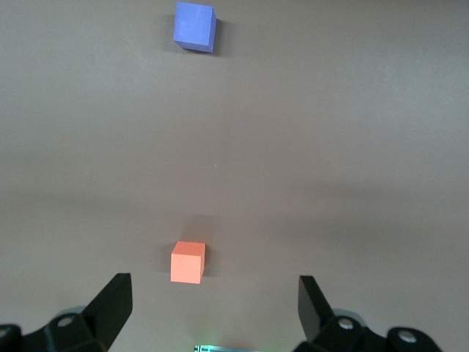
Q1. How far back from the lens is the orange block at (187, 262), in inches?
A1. 22.5 inches

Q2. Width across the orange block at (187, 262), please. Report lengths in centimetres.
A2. 6.6 centimetres

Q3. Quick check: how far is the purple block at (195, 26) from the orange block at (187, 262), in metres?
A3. 0.433 metres

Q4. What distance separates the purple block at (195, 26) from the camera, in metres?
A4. 0.464 metres

